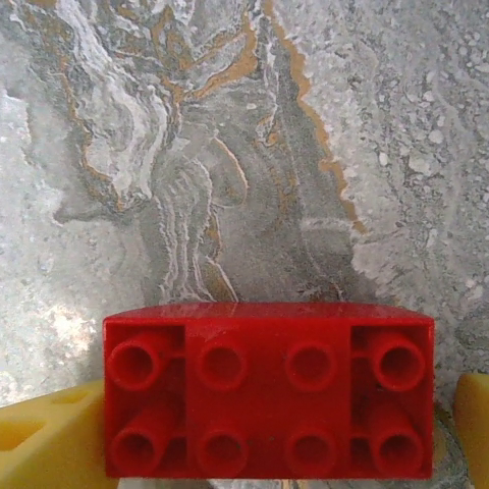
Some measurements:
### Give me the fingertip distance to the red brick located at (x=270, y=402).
25 mm

